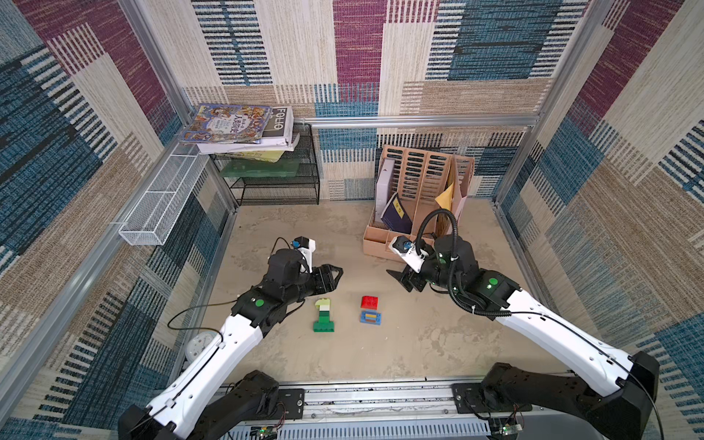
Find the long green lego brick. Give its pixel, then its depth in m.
(319, 327), 0.866 m
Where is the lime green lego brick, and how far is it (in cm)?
(320, 302), 90.9 cm
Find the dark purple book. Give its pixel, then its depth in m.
(395, 216), 1.043 m
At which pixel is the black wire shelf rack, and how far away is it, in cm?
(255, 181), 116.9 cm
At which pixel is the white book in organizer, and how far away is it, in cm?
(385, 182), 99.7 cm
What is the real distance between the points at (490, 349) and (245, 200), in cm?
102.6
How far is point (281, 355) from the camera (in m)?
0.835
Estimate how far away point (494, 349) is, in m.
0.840
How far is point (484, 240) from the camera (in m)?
1.107
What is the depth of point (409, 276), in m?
0.636
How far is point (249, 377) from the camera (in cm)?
66.3
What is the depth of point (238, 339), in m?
0.479
